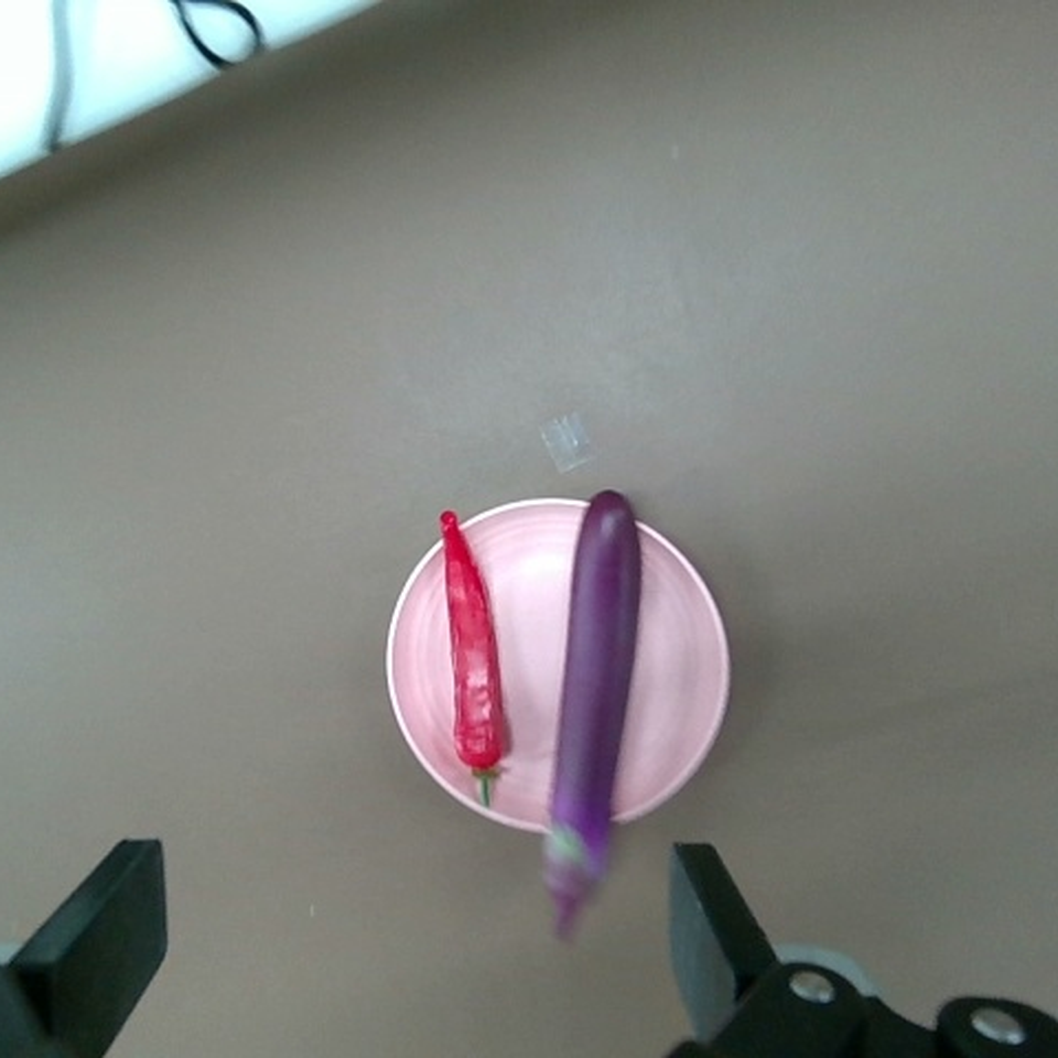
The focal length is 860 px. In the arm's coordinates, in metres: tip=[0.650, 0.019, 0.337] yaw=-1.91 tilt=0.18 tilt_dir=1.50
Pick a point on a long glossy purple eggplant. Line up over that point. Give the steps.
Long glossy purple eggplant: at (607, 578)
Where the gripper would land: (560, 564)
Gap right in the picture ≈ 0.027 m
Gap up in the picture ≈ -0.002 m
Picture right, in the arm's axes = (cos(yaw), sin(yaw)) = (cos(-1.91), sin(-1.91)) = (-0.333, -0.943)
Picture up, in the arm's axes = (-sin(yaw), cos(yaw)) = (0.943, -0.333)
Move = gap right × picture right + gap up × picture up = 0.027 × (-0.333, -0.943) + (-0.002) × (0.943, -0.333) = (-0.011, -0.025) m
New position = tip + move = (0.650, 0.019) + (-0.011, -0.025) = (0.639, -0.006) m
Distance to move = √((-0.011)² + (-0.025)²) = 0.027 m
Already lined up (within 0.02 m)? 0.027 ≥ 0.02, so no
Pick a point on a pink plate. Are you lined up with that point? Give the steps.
Pink plate: at (523, 541)
Where the gripper would land: (560, 564)
Gap right in the picture ≈ -0.022 m
Gap up in the picture ≈ 0.014 m
Picture right, in the arm's axes = (cos(yaw), sin(yaw)) = (cos(-1.91), sin(-1.91)) = (-0.333, -0.943)
Picture up, in the arm's axes = (-sin(yaw), cos(yaw)) = (0.943, -0.333)
Move = gap right × picture right + gap up × picture up = -0.022 × (-0.333, -0.943) + 0.014 × (0.943, -0.333) = (0.021, 0.016) m
New position = tip + move = (0.650, 0.019) + (0.021, 0.016) = (0.671, 0.035) m
Distance to move = √(0.021² + 0.016²) = 0.026 m
Lined up (within 0.02 m)? 0.026 ≥ 0.02, so no
